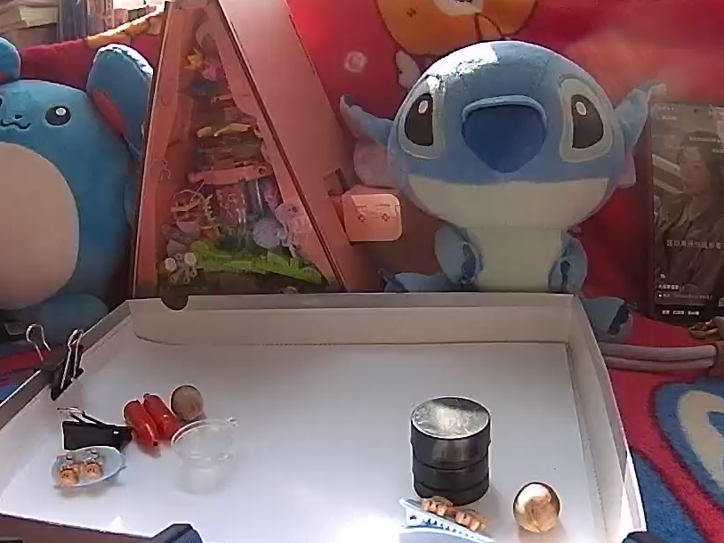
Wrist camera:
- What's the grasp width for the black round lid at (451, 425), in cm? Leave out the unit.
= 3.2
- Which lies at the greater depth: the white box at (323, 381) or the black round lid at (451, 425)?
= white box
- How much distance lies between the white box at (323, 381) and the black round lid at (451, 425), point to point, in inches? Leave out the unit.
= 5.0
